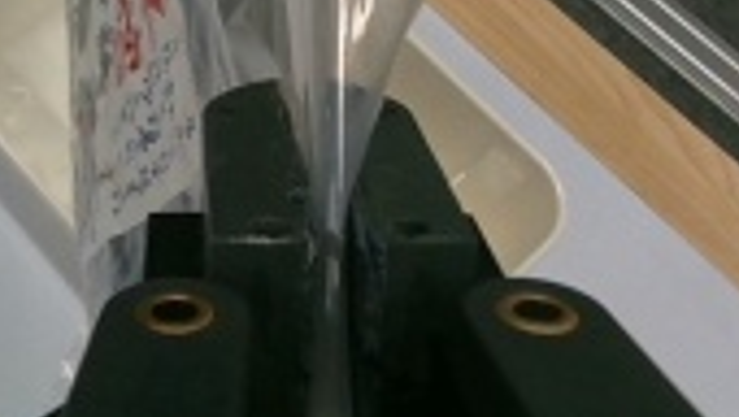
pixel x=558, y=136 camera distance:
483 mm
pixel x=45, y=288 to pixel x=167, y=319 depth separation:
318 mm
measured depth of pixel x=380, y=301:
81 mm
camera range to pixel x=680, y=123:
529 mm
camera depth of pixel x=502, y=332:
73 mm
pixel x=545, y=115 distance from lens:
487 mm
